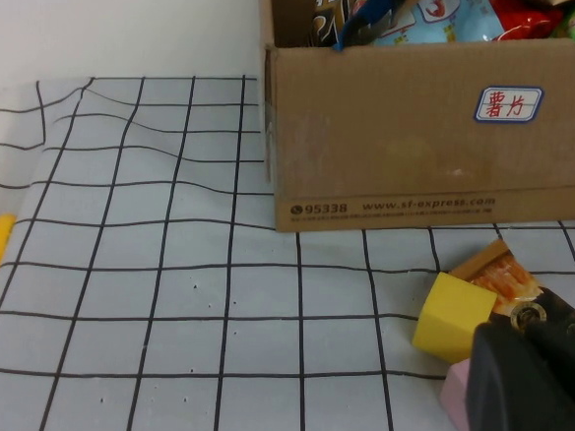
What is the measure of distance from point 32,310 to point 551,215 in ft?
1.21

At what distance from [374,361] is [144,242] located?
186mm

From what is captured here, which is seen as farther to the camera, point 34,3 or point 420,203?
point 34,3

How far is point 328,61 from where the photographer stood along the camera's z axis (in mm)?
330

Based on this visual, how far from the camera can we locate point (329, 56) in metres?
0.33

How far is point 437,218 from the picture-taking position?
1.397 feet

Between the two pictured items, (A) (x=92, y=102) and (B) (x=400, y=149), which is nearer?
(B) (x=400, y=149)

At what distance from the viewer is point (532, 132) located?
35.9 centimetres

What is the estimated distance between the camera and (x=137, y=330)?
0.39 meters

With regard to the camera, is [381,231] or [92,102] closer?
[381,231]

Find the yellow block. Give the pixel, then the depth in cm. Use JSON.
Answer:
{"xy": [452, 316], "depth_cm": 34.7}

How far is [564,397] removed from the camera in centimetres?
8.4

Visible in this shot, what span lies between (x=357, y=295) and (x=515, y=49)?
0.18 metres

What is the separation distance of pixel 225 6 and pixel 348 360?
13.37 inches

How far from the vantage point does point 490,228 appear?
0.44 meters

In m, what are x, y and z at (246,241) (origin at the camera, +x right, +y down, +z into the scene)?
(-0.030, 0.019, 0.433)

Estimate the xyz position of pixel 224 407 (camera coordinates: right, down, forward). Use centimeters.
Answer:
(-3.6, 11.2, 34.7)

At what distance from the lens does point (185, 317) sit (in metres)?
0.39
